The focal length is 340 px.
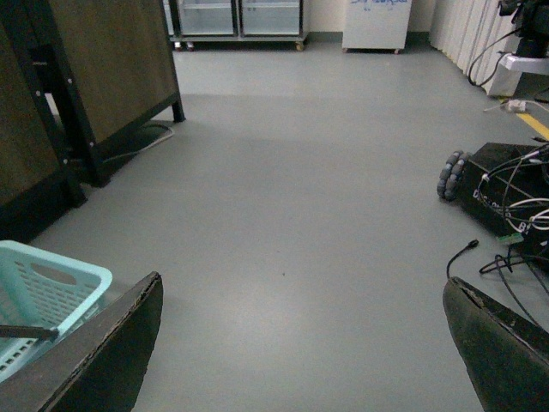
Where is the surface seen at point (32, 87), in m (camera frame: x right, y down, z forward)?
(-0.665, -0.335, 0.927)

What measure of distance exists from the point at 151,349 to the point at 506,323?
0.088 metres

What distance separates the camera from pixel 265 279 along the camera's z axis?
32.73 inches

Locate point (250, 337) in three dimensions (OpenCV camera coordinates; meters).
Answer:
(-0.049, 0.262, 0.699)

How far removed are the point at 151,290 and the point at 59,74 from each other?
1.183 meters

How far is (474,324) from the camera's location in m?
0.085

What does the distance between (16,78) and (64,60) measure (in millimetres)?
173

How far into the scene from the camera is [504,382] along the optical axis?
7.7 cm

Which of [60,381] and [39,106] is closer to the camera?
[60,381]

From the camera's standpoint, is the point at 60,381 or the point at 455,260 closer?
the point at 60,381

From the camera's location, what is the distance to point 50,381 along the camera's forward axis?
2.38 inches

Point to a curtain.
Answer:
(463,30)

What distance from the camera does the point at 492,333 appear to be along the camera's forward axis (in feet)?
0.261

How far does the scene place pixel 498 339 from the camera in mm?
78

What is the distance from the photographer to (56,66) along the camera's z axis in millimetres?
998

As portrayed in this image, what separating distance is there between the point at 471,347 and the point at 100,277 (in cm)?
60.2

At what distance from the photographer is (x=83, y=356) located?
0.066 m
